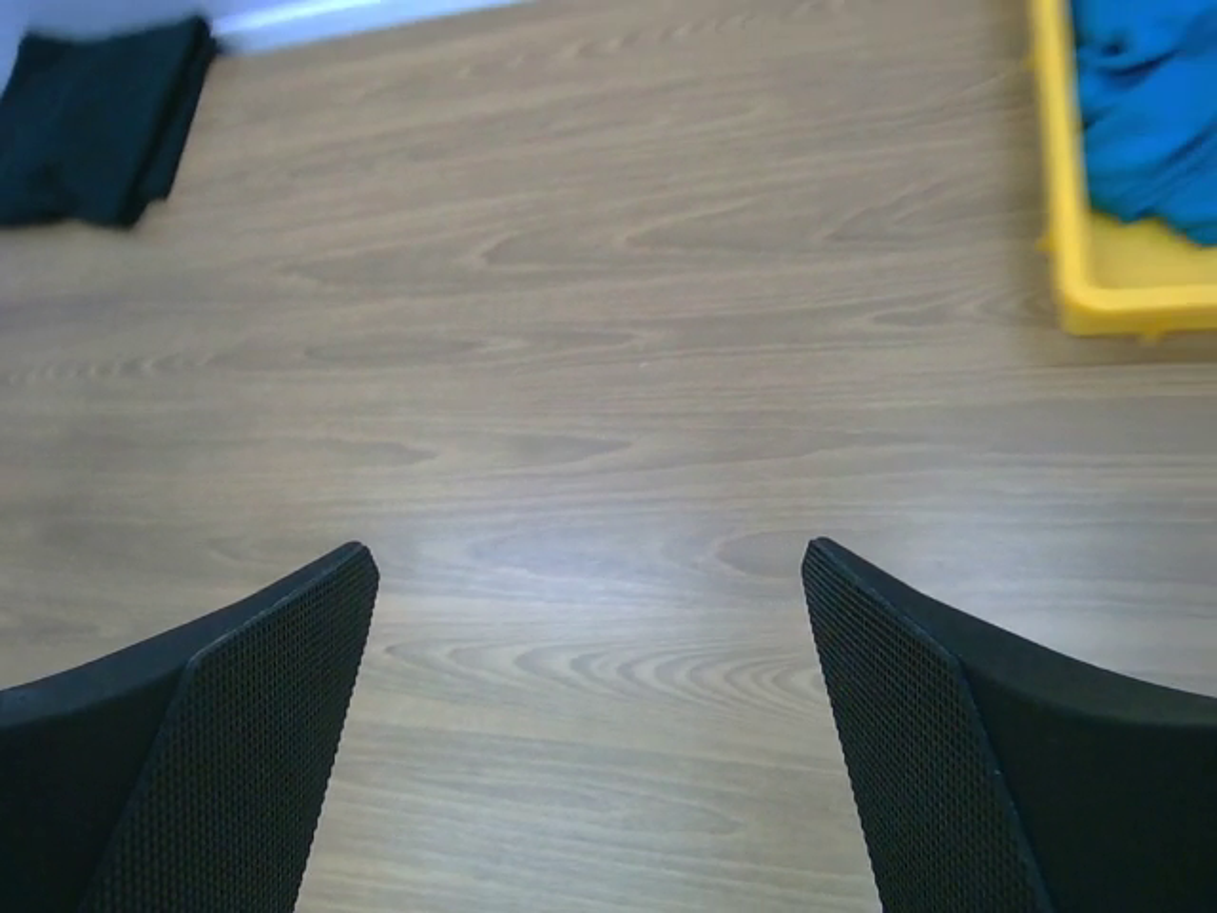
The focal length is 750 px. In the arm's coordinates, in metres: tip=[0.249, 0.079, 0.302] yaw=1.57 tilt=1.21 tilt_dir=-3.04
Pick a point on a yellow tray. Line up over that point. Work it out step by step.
Yellow tray: pixel (1117, 295)
Spot straight below the gripper: (751, 653)
Gap right in the picture ~ 0.189 m
Gap up in the picture ~ 0.151 m
Picture right, in the arm's axes = (cos(yaw), sin(yaw)) = (cos(1.57), sin(1.57)) = (0.001, 1.000)
Picture up, in the arm's axes = (-sin(yaw), cos(yaw)) = (-1.000, 0.001)
Move = gap right * picture right + gap up * picture up = 0.189 * (0.001, 1.000) + 0.151 * (-1.000, 0.001) = (-0.151, 0.189) m
Target = tip + move = (0.249, 0.079) + (-0.151, 0.189) = (0.098, 0.268) m
Distance to move = sqrt((-0.151)**2 + 0.189**2) = 0.242 m
Lined up to begin with (within 0.02 m)? 0.242 >= 0.02, so no
